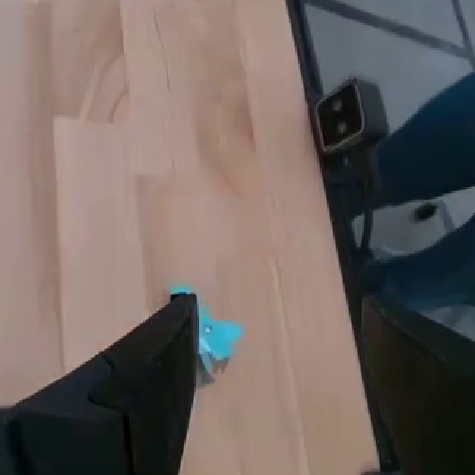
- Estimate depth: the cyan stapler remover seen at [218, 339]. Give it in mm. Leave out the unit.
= 255
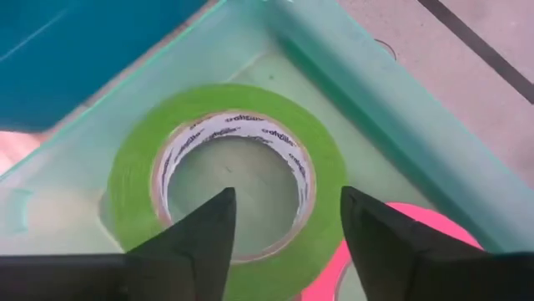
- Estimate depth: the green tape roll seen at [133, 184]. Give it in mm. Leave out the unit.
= 136
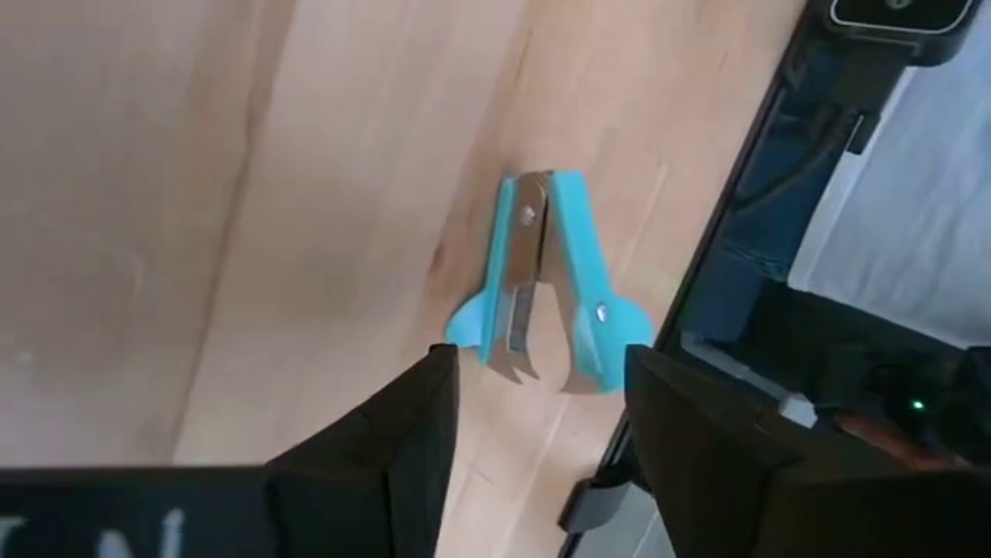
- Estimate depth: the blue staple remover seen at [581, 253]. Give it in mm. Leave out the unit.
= 111
